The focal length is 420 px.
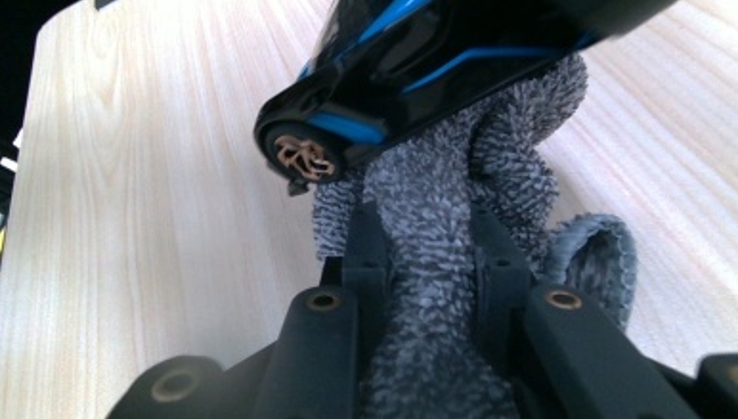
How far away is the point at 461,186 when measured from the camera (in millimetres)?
94

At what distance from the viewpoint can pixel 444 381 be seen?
0.230 ft

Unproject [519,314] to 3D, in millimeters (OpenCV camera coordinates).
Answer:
(26, 18, 71)

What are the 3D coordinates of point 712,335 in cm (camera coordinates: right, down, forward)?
(10.4, 3.8, 12.2)

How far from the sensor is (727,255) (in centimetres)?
13.0

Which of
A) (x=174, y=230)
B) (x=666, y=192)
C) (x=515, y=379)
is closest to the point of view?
(x=515, y=379)

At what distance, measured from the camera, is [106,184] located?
0.245 m

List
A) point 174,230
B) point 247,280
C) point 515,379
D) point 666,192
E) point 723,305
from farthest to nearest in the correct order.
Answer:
1. point 174,230
2. point 247,280
3. point 666,192
4. point 723,305
5. point 515,379

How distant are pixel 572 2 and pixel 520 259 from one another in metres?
0.042

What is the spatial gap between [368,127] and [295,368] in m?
0.061

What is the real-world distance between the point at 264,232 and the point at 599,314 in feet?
0.503

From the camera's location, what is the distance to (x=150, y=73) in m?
0.288

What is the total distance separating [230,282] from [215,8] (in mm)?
219

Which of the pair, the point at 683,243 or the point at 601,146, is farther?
the point at 601,146

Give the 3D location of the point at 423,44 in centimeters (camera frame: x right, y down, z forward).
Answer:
(1.1, -3.3, 8.2)

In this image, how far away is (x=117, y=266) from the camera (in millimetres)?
212

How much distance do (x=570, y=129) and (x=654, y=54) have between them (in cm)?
5.1

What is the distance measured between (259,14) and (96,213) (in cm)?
16.1

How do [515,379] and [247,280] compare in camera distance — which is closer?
[515,379]

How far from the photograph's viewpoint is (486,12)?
0.074 meters

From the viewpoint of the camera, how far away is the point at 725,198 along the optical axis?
13.8 centimetres

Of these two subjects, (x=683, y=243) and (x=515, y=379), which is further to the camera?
(x=683, y=243)

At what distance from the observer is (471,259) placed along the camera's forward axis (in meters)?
0.082
